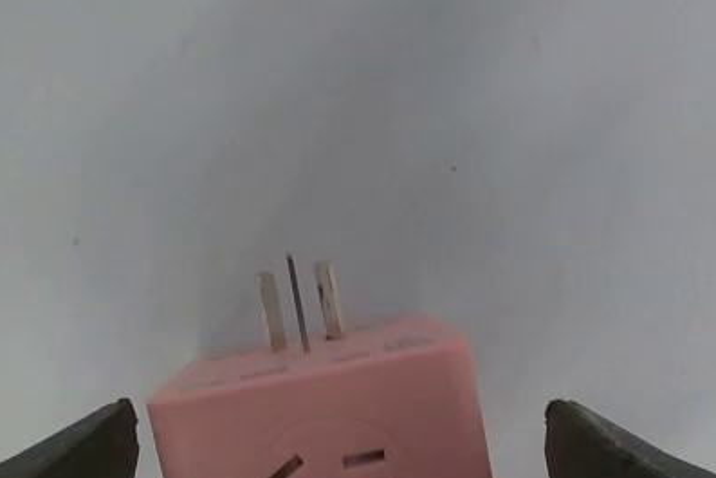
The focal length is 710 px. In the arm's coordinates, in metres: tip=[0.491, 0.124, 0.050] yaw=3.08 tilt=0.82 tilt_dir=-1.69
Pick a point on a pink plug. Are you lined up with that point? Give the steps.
Pink plug: at (327, 462)
Going straight down, the gripper lands at: (338, 421)
Gap right in the image ≈ -0.003 m
Gap up in the image ≈ -0.004 m
Image right, in the arm's axes = (cos(yaw), sin(yaw)) = (cos(3.08), sin(3.08)) = (-0.998, 0.062)
Image up, in the arm's axes = (-sin(yaw), cos(yaw)) = (-0.062, -0.998)
Move = gap right * image right + gap up * image up = -0.003 * (-0.998, 0.062) + (-0.004) * (-0.062, -0.998) = (0.003, 0.004) m
Goal = tip + move = (0.491, 0.124) + (0.003, 0.004) = (0.494, 0.128) m
Distance to move = sqrt(0.003^2 + 0.004^2) = 0.005 m
Lined up (within 0.02 m)? 0.005 < 0.02, so yes
